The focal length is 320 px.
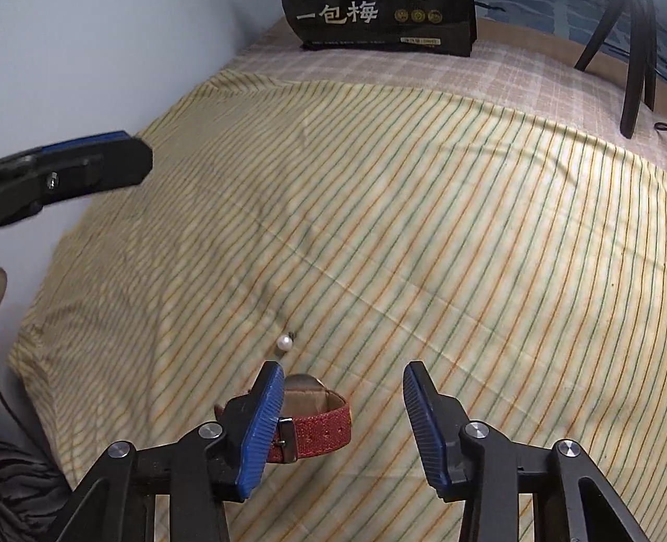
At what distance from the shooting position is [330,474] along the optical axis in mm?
138

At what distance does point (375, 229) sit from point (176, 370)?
160 millimetres

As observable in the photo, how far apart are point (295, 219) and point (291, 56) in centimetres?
29.9

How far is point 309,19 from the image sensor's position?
32.0cm

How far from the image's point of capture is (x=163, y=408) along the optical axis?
179 millimetres

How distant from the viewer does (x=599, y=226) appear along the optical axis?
15.5 centimetres

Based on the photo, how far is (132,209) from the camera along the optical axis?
0.946 ft

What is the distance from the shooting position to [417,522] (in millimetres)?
115

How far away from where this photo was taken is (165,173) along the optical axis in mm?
295

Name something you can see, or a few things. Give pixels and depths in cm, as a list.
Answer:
- small pearl earring (284, 342): 17.6 cm
- red-strapped watch (322, 433): 10.5 cm
- yellow striped cloth (403, 201): 20.3 cm

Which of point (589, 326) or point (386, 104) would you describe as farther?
point (386, 104)

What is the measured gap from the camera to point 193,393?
0.590 ft

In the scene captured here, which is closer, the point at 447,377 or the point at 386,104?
the point at 447,377

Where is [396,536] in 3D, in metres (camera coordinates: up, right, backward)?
(-0.128, 0.030, -0.114)

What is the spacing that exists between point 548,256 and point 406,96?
0.620 ft

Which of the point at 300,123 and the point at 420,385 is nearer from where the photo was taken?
the point at 420,385

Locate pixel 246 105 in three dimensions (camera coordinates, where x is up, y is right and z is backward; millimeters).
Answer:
(184, -96, -314)
